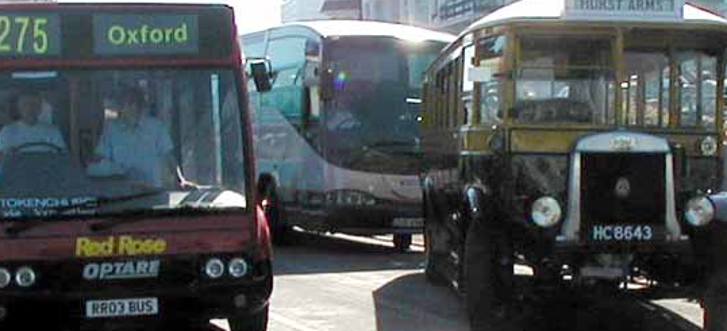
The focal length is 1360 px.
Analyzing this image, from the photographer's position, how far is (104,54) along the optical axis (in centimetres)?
1015

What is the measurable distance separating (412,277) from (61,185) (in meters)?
7.10

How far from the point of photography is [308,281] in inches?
629

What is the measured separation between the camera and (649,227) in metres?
10.6

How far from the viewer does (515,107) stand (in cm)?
1099

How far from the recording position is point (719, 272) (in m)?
10.7

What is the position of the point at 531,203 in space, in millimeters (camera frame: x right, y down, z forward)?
(1305, 294, 10626)

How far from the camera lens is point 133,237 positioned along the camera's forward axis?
32.3ft

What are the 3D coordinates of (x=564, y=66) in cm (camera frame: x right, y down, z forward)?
(162, -80, 1104)

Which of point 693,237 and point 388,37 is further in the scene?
point 388,37

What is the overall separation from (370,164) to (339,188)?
0.57 meters

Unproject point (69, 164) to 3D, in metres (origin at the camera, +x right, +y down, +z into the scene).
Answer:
(-2.18, -0.01, 10.05)

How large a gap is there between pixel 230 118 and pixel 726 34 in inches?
159

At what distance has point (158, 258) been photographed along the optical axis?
9.91 meters

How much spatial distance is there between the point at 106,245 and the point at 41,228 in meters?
0.48

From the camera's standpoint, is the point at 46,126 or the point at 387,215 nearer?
the point at 46,126

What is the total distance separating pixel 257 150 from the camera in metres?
22.6

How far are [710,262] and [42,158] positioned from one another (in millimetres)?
5179

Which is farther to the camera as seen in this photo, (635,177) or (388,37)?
(388,37)

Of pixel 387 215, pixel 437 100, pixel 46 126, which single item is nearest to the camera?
pixel 46 126

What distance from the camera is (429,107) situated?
1568 cm

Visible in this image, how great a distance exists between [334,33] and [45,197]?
32.7ft

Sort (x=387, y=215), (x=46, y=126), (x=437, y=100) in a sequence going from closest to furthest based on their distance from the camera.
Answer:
(x=46, y=126), (x=437, y=100), (x=387, y=215)
